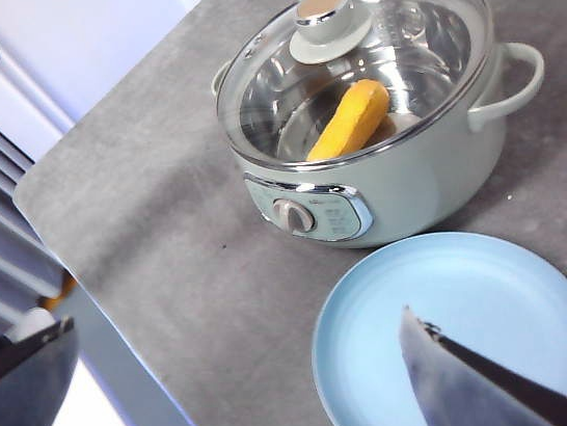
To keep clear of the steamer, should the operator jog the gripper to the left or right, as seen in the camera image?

left

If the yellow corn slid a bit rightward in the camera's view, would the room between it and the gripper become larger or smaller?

larger

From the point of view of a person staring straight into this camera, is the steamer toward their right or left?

left

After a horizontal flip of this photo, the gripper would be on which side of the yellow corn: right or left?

right

